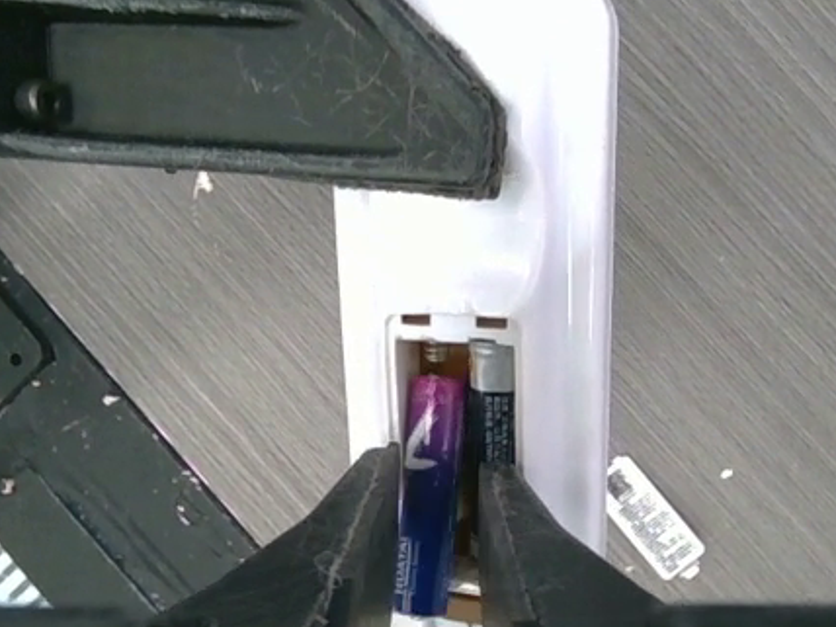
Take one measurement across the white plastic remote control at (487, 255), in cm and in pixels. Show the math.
True size ~ 4.6 cm
Edges: (339, 252), (612, 259)
Size in the image = sqrt((612 - 339)**2 + (259 - 252)**2) = 273 px
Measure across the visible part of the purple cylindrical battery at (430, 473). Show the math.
True size ~ 4.2 cm
Edges: (422, 616), (437, 375)
Size in the image = sqrt((437 - 422)**2 + (616 - 375)**2) = 241 px
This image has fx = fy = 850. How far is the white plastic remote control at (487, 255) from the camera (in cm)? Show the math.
Depth = focal length * true size / size in the image = 850 * 4.6 / 273 = 14.3 cm
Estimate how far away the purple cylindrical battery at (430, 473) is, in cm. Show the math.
Depth = focal length * true size / size in the image = 850 * 4.2 / 241 = 14.8 cm
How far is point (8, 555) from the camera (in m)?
0.424
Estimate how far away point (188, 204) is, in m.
0.400
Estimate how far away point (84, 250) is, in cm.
40.9
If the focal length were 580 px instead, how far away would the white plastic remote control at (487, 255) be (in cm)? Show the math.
Depth = focal length * true size / size in the image = 580 * 4.6 / 273 = 9.8 cm
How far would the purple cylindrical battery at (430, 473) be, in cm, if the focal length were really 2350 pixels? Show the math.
Depth = focal length * true size / size in the image = 2350 * 4.2 / 241 = 41.0 cm
